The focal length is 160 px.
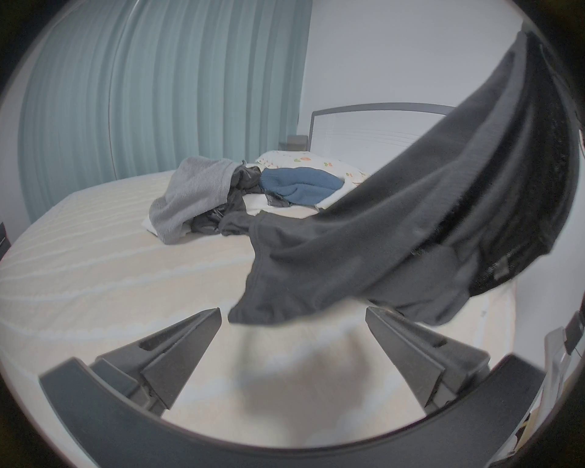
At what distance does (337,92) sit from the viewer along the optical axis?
0.842 meters

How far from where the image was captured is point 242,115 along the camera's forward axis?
1.119m

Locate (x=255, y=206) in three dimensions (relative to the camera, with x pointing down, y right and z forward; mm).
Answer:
(-70, -92, 393)

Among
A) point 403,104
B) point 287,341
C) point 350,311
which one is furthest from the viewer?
point 403,104

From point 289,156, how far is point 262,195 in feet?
1.595

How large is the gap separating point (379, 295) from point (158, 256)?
1.035ft

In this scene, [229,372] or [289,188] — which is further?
[289,188]

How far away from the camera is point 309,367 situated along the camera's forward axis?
0.112 meters

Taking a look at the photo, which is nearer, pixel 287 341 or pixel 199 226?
pixel 287 341

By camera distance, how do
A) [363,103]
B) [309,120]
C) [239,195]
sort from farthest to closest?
[309,120] > [363,103] > [239,195]

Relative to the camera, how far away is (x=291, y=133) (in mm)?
1424

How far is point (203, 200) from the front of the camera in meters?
0.245

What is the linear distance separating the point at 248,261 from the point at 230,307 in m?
0.080

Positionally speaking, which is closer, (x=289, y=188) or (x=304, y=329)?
(x=304, y=329)

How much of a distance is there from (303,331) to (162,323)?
0.149m

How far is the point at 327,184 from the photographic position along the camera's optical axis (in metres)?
0.367

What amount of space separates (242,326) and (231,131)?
4.812ft

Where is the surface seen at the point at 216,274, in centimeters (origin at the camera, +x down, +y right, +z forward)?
(5.5, -10.1, 19.7)

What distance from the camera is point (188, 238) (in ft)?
0.837

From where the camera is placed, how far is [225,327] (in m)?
0.138

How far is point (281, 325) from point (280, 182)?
1.127 feet

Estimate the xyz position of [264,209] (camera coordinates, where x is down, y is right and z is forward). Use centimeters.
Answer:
(-6.1, -7.0, 39.5)

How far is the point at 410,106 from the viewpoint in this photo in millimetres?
469
